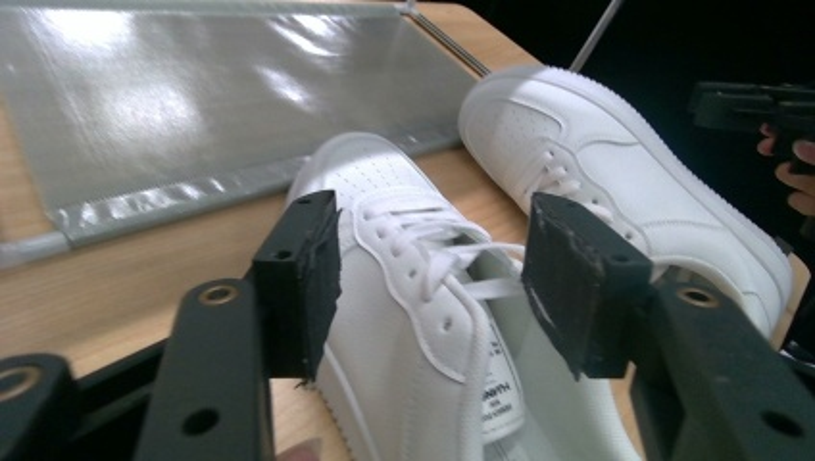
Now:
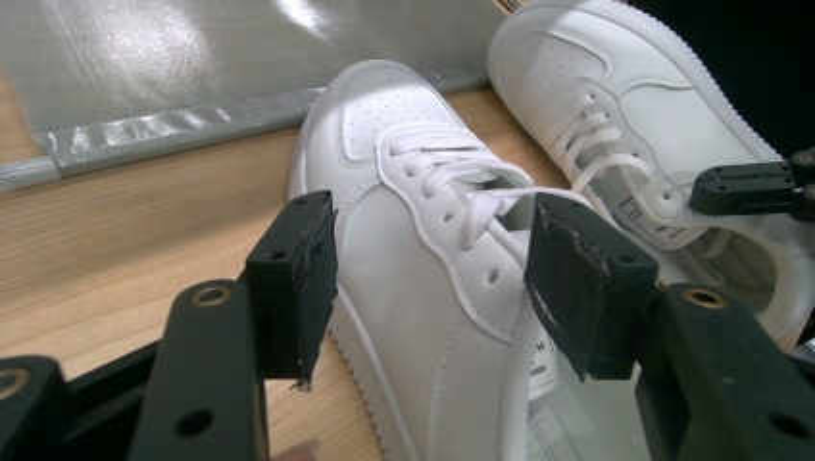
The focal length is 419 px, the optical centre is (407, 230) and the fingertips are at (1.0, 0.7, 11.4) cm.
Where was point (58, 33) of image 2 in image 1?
[72, 121]
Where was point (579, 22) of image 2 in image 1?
[535, 90]
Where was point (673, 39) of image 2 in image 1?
[618, 101]
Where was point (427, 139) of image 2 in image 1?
[398, 202]
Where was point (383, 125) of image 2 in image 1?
[359, 192]
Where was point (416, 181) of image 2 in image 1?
[386, 242]
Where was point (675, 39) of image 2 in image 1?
[620, 101]
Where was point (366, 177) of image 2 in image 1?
[343, 239]
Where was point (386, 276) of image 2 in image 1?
[361, 328]
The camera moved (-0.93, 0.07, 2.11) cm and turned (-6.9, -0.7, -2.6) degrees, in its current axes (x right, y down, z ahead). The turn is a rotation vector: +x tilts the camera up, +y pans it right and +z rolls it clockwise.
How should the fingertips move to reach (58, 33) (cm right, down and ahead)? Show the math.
Match in image 1: (72, 121)
Lens distortion: small
Corrected for the turn = (72, 121) rotated by (6.9, 0.7, 2.6) degrees = (73, 51)
Parallax in y = 51 - 33 = 18 px
Pixels from centre = 51 - 230 = -179 px
Depth = (focal length * move down - pixels from centre * move ahead) / parallax = (419 * 0.07 - (-179) * 2.11) / 18 = (29.33 - (-377.69)) / 18 = 407.02 / 18 = 22.6 cm
Right of the camera: about -19.0 cm
Down from the camera: about -10.8 cm
From the fingertips = (right, down, depth) - fingertips = (-19.0, -10.8, 22.6) - (1.0, 0.7, 11.4) = (-20.0, -11.5, 11.2) cm
Would closing now pinch that exact spot? no
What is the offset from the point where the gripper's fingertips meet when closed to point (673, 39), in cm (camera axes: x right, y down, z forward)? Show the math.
Match in image 1: (618, 101)
Lens distortion: small
Corrected for the turn = (618, 101) rotated by (6.9, 0.7, 2.6) degrees = (641, 53)
Parallax in x = 641 - 673 = -32 px
Pixels from centre = 641 - 407 = 234 px
Depth = (focal length * move right - pixels from centre * move ahead) / parallax = (419 * (-0.93) - 234 * 2.11) / (-32) = (-389.67 - 493.74) / (-32) = -883.41 / (-32) = 27.6 cm
Right of the camera: about 17.8 cm
Down from the camera: about -12.8 cm
From the fingertips = (right, down, depth) - fingertips = (17.8, -12.8, 27.6) - (1.0, 0.7, 11.4) = (16.8, -13.5, 16.2) cm
Would closing now pinch that exact spot? no
